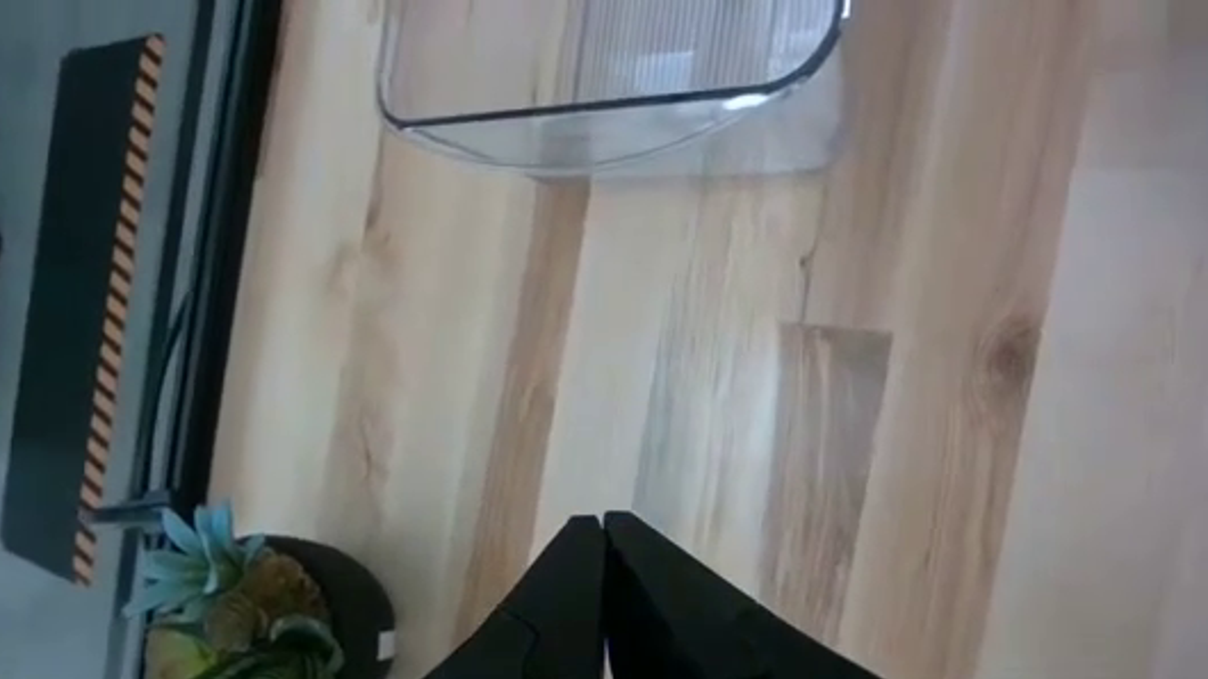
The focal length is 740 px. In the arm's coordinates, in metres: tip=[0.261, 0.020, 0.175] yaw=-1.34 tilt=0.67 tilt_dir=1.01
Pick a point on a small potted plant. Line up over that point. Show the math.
Small potted plant: pixel (272, 614)
Where the gripper would land: (808, 518)
Offset right in the image ≈ -0.188 m
Offset up in the image ≈ -0.038 m
Image right, in the arm's axes = (cos(yaw), sin(yaw)) = (cos(-1.34), sin(-1.34)) = (0.229, -0.973)
Image up, in the arm's axes = (-sin(yaw), cos(yaw)) = (0.973, 0.229)
Move = offset right · image right + offset up · image up = -0.188 · (0.229, -0.973) + (-0.038) · (0.973, 0.229) = (-0.080, 0.174) m
New position = tip + move = (0.261, 0.020) + (-0.080, 0.174) = (0.181, 0.194) m
Distance to move = √((-0.080)² + 0.174²) = 0.192 m
Lined up before the move (within 0.02 m)? 0.192 ≥ 0.02, so no
